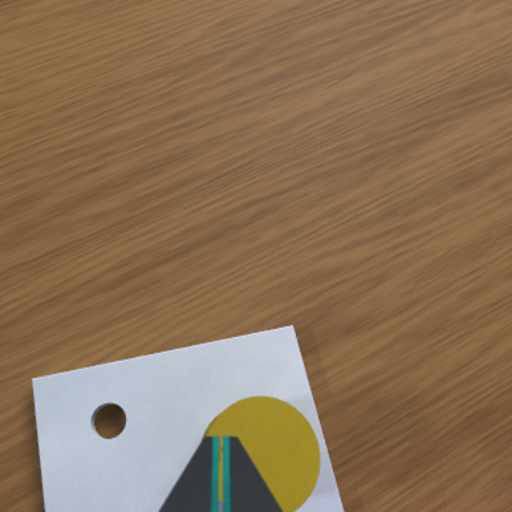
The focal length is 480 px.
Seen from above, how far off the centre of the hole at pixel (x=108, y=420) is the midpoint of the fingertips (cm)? roughly 4.0 cm
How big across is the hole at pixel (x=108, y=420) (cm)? roughly 1.4 cm
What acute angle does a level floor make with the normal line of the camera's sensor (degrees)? roughly 67°
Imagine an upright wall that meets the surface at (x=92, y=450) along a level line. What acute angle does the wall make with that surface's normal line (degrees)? roughly 0°
